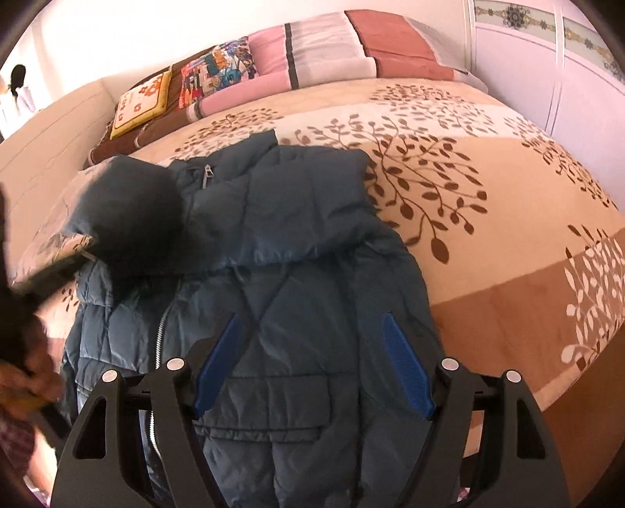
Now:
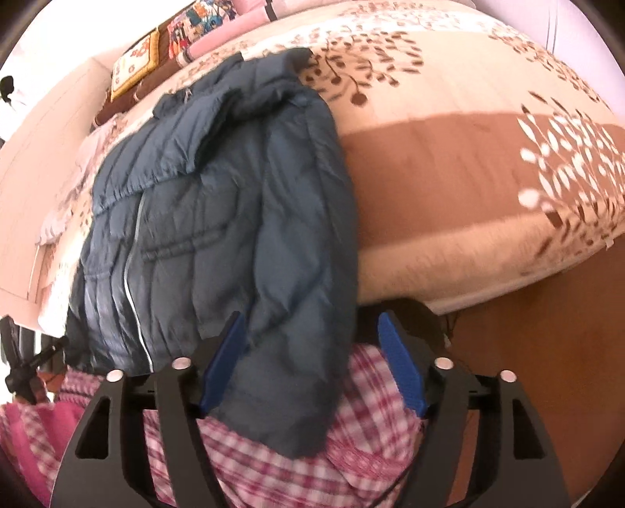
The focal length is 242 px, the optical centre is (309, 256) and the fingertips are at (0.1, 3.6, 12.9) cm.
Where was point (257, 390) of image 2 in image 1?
out of view
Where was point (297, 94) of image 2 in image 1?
[379, 238]
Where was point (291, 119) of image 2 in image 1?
[377, 277]
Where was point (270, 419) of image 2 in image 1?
out of view
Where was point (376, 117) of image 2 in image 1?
[463, 283]
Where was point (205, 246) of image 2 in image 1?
[288, 442]
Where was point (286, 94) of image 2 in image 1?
[366, 235]
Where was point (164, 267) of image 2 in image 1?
[221, 449]
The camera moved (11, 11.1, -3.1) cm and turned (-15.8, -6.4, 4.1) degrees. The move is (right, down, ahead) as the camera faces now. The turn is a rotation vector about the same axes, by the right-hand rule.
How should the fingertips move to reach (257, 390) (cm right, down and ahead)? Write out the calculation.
In image 1: out of view, so can't triangulate
Estimated depth ≈ 15.4 cm
Right of the camera ≈ -3.8 cm
Down from the camera ≈ 9.7 cm
Offset = (right, down, depth) - fingertips = (-3.8, 9.7, 15.4) - (0.1, 3.6, 12.9) = (-3.9, 6.1, 2.5) cm
Would the fingertips close on that exact spot? no
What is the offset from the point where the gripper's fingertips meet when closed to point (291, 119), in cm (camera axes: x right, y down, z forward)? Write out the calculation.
In image 1: (377, 277)
Lens distortion: large, but it mostly cancels out here
Without the rotation = (377, 277) rotated by (15.8, 6.4, -4.1) degrees = (408, 203)
Disparity in x = 408 - 291 = 117 px
Pixels from centre = 408 - 309 = 99 px
Depth = (focal length × move right - pixels from centre × move ahead) / disparity = (242 × 11 - 99 × (-3.1)) / 117 = (2662 - (-306.9)) / 117 = 2968.9 / 117 = 25.4 cm
Right of the camera ≈ -2.2 cm
Down from the camera ≈ -16.3 cm
Offset = (right, down, depth) - fingertips = (-2.2, -16.3, 25.4) - (0.1, 3.6, 12.9) = (-2.3, -19.9, 12.5) cm
Would the fingertips close on that exact spot? no
